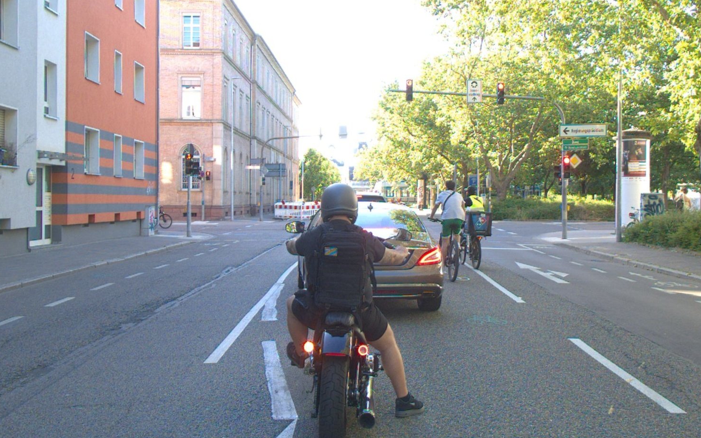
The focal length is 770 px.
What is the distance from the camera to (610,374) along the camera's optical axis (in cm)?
679

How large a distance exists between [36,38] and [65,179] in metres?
4.06

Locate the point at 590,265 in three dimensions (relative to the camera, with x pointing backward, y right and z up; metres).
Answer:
(-18.65, 5.86, -1.08)

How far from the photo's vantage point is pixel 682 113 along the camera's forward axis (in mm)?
21665

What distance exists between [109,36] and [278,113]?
167 ft

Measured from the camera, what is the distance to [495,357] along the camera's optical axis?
24.4ft

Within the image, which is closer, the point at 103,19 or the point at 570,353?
the point at 570,353

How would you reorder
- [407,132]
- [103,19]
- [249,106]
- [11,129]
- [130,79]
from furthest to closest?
[407,132] > [249,106] > [130,79] > [103,19] > [11,129]

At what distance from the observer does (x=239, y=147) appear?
5539 cm

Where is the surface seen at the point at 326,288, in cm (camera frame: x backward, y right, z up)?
(-482, -15, -41)

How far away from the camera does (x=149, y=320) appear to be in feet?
33.3

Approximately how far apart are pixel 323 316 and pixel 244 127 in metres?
53.6

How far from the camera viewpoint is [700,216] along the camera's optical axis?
20723mm

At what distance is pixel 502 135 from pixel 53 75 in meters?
39.4

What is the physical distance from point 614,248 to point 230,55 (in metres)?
34.3

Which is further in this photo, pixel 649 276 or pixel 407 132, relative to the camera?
pixel 407 132

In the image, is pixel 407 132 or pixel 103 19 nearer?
pixel 103 19

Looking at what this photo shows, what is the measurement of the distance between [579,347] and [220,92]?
42441mm

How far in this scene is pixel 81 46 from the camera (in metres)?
23.0

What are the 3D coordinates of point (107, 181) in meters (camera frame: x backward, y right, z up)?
(-25.40, -7.93, 1.16)

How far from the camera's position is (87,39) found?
23.9 m

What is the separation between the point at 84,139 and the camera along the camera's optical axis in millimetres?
23329

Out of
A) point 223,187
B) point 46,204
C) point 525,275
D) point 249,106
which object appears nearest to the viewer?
point 525,275
